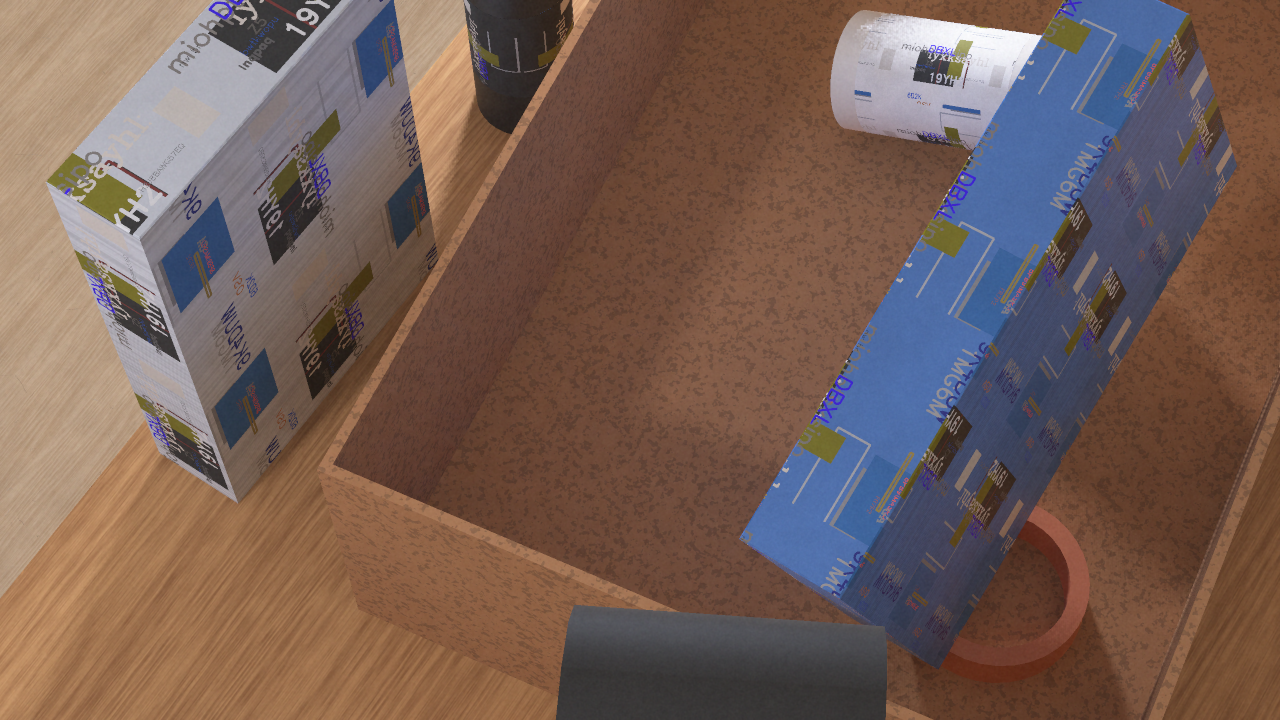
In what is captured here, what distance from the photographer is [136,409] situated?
2318 mm

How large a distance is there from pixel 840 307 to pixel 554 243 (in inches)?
6.44

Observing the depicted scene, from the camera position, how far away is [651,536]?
134.5cm

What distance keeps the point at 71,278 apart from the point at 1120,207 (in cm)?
143.5

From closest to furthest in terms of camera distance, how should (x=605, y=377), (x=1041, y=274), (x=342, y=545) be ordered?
(x=1041, y=274) < (x=342, y=545) < (x=605, y=377)

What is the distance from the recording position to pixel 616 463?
1.365 metres

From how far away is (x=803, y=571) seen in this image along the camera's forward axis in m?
1.107

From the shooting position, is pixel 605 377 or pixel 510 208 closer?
pixel 510 208

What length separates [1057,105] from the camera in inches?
44.38

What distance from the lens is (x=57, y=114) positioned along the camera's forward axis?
2474mm

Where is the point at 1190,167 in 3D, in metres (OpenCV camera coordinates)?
(0.269, -0.094, 1.233)

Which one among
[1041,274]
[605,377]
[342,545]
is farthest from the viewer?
[605,377]

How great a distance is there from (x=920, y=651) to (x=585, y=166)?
0.341 m

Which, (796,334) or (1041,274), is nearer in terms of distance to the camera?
(1041,274)

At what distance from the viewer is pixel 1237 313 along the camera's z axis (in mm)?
1403

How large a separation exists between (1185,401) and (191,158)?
0.567 m

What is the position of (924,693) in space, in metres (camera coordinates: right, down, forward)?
(0.147, 0.172, 1.300)

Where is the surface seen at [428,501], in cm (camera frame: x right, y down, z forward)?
(-11.4, 7.6, 135.7)

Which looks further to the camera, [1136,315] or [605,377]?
[605,377]

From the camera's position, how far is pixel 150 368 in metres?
1.261

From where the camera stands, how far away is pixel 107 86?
97.98 inches

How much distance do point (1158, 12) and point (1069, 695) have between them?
0.371 metres

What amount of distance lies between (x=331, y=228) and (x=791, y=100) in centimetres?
32.2
